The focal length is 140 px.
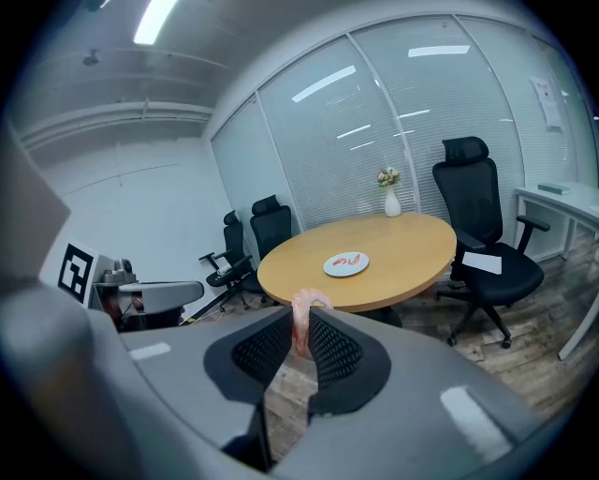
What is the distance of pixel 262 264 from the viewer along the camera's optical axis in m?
0.71

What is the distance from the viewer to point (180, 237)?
1.51 metres

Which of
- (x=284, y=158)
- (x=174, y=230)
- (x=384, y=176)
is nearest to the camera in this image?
(x=384, y=176)

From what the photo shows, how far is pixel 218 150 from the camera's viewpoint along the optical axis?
5.590ft

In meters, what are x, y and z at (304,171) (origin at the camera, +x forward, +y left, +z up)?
(1.235, -0.033, 0.613)

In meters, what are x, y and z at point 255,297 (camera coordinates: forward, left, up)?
(1.683, 0.578, -0.772)

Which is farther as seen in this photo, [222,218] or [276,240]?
[222,218]

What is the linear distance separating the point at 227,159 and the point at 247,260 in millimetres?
1421

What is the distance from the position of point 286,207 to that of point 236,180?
910 mm

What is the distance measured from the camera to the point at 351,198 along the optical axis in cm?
111.9

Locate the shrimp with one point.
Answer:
(300, 315)

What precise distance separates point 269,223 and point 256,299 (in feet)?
3.14

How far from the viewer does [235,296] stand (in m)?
1.85

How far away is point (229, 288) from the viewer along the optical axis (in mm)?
1697

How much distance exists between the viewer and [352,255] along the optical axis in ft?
1.60

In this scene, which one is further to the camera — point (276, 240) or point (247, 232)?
point (247, 232)

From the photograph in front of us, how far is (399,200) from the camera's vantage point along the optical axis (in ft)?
3.05

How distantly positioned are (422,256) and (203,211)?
2.27 meters
